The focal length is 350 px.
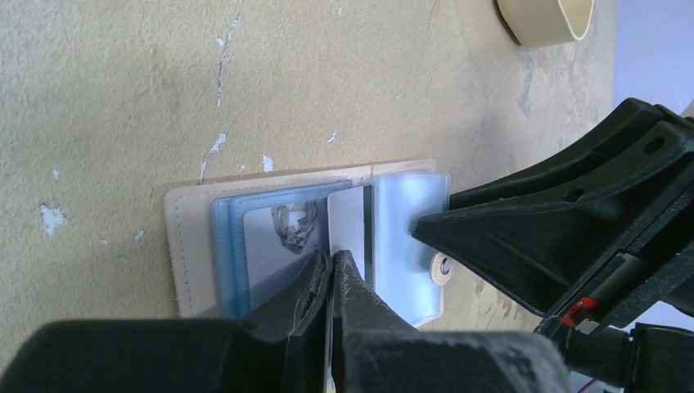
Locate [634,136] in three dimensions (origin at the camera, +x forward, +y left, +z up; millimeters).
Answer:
(159, -129, 29)

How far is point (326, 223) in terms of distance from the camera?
0.161m

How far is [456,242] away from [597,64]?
452mm

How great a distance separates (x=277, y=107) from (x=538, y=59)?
0.297 meters

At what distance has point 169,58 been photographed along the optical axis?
11.5 cm

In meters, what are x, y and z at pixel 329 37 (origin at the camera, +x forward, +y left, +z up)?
(0.160, 0.010, 0.074)

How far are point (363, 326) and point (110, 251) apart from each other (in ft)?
0.281

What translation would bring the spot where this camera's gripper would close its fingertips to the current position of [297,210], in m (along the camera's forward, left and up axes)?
(0.000, 0.015, 0.021)

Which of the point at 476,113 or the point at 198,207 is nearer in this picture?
the point at 198,207

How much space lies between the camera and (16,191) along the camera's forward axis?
0.093 metres

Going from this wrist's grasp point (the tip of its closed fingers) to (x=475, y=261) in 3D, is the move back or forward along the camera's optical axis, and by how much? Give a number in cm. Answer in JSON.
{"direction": "forward", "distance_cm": 4.2}

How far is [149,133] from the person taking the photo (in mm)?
113

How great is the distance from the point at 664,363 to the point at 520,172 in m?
0.317

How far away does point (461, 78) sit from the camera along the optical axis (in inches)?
9.46

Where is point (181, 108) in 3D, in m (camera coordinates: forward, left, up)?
(0.119, 0.058, 0.031)

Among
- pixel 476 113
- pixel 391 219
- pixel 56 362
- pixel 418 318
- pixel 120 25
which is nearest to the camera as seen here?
pixel 56 362

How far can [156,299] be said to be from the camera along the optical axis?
4.67 inches

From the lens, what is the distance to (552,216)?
0.162m

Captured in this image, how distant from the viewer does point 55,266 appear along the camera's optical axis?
0.100m

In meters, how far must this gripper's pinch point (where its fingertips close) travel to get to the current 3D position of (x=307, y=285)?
0.048

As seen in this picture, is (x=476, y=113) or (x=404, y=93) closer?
(x=404, y=93)

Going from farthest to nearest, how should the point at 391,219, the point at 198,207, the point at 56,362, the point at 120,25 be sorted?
1. the point at 391,219
2. the point at 198,207
3. the point at 120,25
4. the point at 56,362

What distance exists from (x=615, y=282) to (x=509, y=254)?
4.5 centimetres

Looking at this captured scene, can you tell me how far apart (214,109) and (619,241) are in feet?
0.555

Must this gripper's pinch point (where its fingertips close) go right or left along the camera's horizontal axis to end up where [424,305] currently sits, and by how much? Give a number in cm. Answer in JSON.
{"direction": "right", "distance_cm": 5.3}

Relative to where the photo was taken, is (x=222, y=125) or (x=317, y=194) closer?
(x=222, y=125)

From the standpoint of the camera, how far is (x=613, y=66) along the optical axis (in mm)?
557
